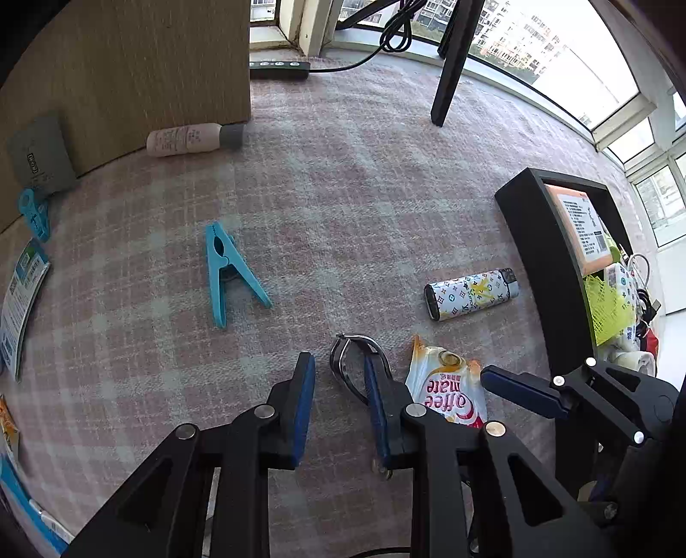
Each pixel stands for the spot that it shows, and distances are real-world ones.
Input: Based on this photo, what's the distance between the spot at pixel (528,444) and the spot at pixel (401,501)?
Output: Roughly 0.119 meters.
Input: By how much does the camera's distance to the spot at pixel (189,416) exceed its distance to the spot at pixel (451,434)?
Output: Roughly 0.046 meters.
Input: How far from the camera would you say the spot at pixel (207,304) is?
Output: Roughly 0.126 meters.
